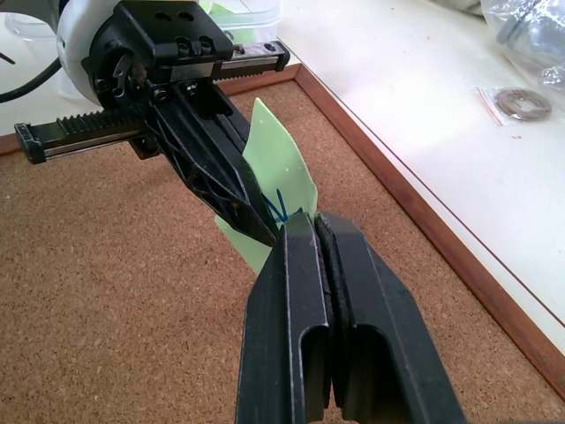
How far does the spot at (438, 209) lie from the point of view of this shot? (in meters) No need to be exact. Estimated at 0.24 m.
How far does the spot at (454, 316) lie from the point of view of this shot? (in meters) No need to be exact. Estimated at 0.20 m.
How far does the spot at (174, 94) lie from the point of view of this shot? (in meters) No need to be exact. Estimated at 0.14 m.
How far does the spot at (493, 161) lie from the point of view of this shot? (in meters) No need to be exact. Estimated at 0.27 m.
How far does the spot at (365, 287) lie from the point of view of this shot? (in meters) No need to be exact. Estimated at 0.06 m.
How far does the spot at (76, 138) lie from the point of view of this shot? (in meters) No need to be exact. Estimated at 0.17 m.
